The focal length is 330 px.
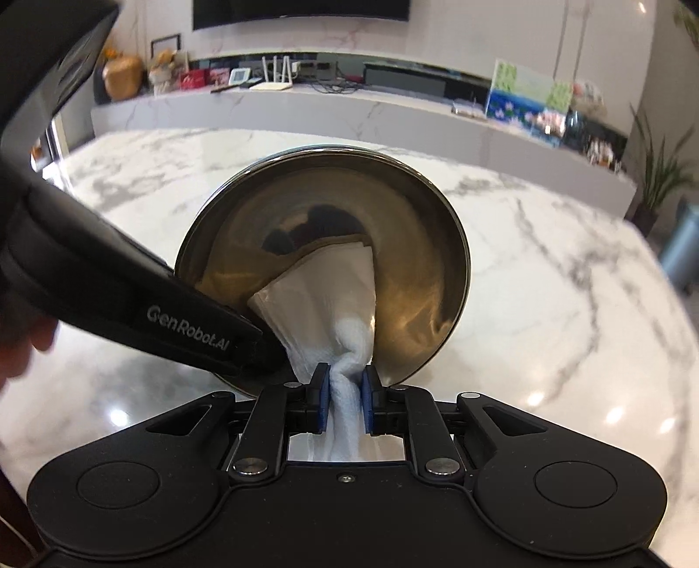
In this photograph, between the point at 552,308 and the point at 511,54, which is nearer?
the point at 552,308

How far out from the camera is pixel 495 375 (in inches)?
7.51

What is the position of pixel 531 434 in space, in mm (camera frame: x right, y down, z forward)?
(43, 33, 62)

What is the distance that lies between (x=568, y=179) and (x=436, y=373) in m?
1.381

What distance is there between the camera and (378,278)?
14.2 cm

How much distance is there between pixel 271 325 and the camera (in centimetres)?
13.5

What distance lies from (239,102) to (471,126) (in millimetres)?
1067

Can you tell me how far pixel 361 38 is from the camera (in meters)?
1.182

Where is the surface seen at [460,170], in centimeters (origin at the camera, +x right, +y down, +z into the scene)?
(16.2, -17.9, 42.8)

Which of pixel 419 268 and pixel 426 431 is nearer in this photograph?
pixel 426 431

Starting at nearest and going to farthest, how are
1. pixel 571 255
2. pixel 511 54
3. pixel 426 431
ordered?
pixel 426 431, pixel 571 255, pixel 511 54

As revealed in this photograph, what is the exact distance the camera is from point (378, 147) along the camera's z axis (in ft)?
1.516

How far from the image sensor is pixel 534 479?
4.8cm

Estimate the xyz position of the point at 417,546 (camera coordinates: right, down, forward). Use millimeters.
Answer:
(10, 38, 38)

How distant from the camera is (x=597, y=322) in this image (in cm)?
23.0

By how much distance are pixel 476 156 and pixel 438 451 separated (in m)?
1.398

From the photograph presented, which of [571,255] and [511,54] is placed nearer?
[571,255]

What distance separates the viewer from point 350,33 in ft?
3.845

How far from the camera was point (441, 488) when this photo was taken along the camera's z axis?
5.0 centimetres

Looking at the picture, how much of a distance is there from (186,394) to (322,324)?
3.90 inches

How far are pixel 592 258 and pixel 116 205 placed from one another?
571 millimetres

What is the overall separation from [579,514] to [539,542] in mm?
11

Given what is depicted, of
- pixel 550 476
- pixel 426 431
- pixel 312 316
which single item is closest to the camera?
pixel 550 476
